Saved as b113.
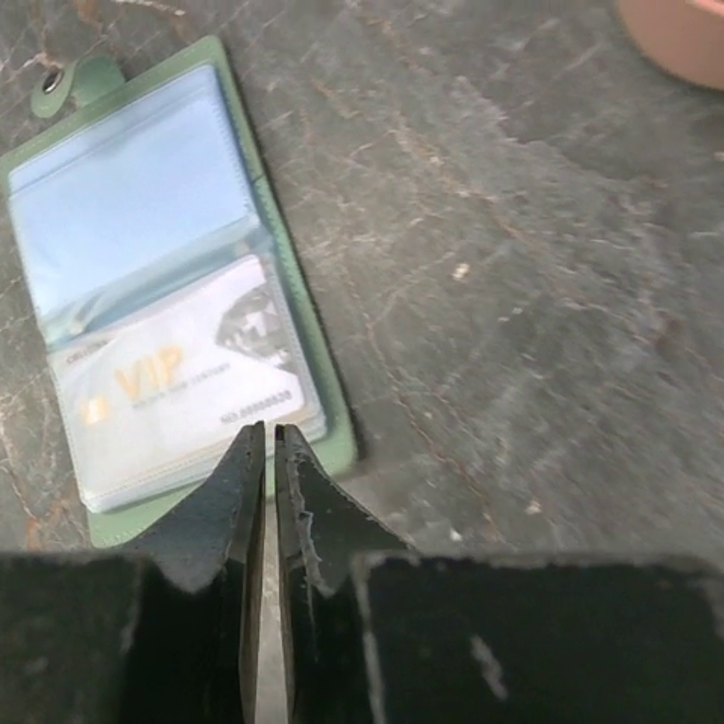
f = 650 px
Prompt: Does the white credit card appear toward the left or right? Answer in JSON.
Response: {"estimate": "left"}

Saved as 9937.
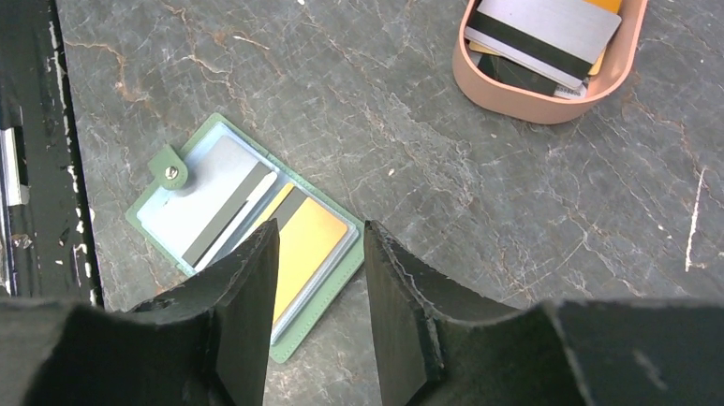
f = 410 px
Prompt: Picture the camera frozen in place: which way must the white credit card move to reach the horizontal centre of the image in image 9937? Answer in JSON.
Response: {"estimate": "left"}

